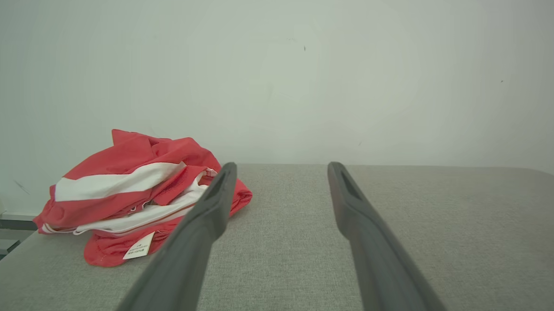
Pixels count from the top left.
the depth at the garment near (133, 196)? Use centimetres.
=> Around 26 centimetres.
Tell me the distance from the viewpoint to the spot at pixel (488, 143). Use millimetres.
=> Around 684 millimetres.
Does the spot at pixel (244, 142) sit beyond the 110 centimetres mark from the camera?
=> No.
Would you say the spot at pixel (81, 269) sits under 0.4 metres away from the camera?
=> Yes.
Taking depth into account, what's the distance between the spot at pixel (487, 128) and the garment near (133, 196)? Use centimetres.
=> Around 91 centimetres.
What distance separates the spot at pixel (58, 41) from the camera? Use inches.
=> Around 21 inches.
